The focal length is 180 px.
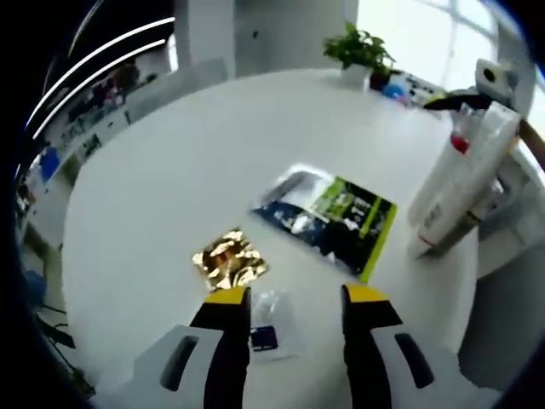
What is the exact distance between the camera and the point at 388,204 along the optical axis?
0.216 metres

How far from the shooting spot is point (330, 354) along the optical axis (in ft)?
0.377

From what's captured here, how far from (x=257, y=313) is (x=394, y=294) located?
135 millimetres

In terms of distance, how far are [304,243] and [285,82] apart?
786 millimetres

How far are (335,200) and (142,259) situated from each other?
0.255m

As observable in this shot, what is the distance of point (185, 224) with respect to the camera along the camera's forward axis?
0.644 feet

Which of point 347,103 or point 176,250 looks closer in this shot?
point 176,250

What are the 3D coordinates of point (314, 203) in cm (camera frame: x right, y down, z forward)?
(3.0, -0.8, 21.6)

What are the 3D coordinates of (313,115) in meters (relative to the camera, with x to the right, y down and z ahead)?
(0.058, -0.228, 0.394)

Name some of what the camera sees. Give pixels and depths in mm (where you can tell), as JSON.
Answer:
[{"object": "gold foil sachet", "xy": [228, 260], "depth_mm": 171}, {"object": "round white table", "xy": [170, 154], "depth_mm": 298}, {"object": "small clear sachet", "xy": [272, 327]}, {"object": "white bottle", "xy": [447, 192]}, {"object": "potted plant", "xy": [357, 51]}]

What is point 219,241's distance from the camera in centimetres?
18.4

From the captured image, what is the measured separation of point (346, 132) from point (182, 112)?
52.3 cm

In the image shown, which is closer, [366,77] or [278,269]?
[278,269]

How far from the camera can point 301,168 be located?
26.0 centimetres

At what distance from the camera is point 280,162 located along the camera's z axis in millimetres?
269

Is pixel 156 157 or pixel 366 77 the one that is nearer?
pixel 156 157

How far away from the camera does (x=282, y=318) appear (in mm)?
137

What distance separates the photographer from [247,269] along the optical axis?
6.53 inches
